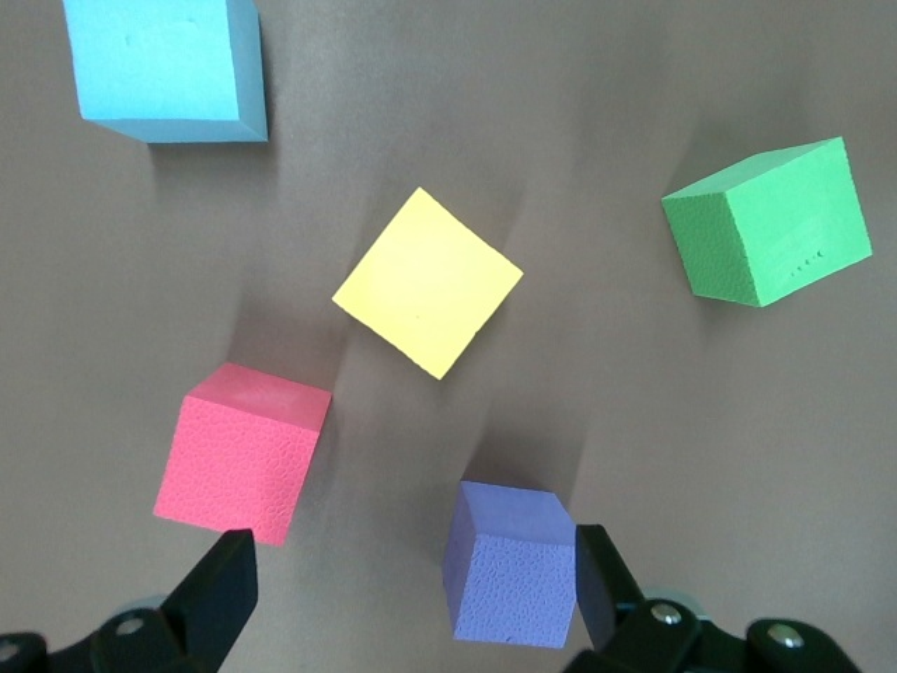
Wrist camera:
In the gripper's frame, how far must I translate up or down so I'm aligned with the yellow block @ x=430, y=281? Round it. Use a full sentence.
The TCP, moving up or down in the gripper's frame to center on the yellow block @ x=430, y=281, needs to go 8 centimetres up.
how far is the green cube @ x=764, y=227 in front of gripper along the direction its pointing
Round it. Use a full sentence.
The approach depth from the fingertips to the green cube @ x=764, y=227 is about 10 centimetres.
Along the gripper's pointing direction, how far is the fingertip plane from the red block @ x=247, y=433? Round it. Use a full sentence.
Measured along the approach axis, the fingertips are short of the red block @ x=247, y=433 by 8 centimetres.
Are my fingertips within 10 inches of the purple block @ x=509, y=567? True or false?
True.
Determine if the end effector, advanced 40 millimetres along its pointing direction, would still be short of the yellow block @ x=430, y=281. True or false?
True.
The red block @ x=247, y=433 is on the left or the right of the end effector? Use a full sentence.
The red block @ x=247, y=433 lies to the gripper's left.
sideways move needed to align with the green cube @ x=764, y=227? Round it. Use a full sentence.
Lining my fingers up with the green cube @ x=764, y=227 takes a sideways move of 16 centimetres to the right.
